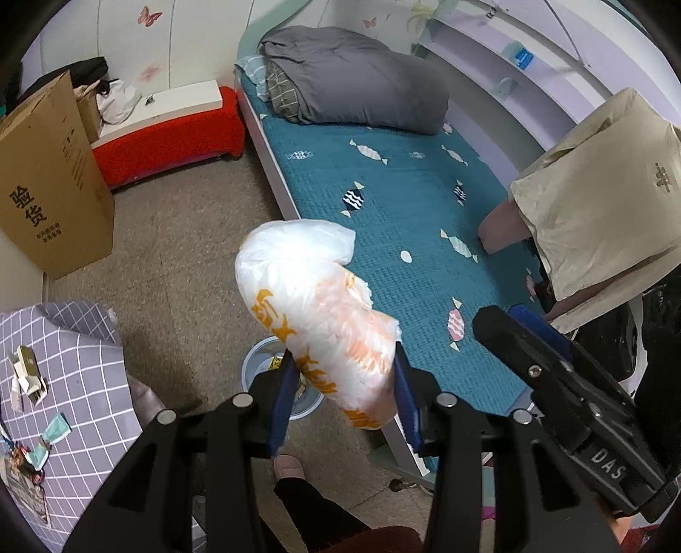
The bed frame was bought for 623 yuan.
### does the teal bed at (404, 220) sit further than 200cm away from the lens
nope

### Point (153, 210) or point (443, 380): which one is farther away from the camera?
My answer is point (153, 210).

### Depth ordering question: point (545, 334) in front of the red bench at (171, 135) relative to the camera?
yep

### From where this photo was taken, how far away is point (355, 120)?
Its depth is about 95.8cm.

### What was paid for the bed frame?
The bed frame cost 623 yuan.

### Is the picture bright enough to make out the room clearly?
Yes, the room is evenly lit and most things are easy to make out.

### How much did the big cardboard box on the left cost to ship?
I can't tell the shipping cost from the photo.

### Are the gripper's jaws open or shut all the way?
Open, around a plastic bag

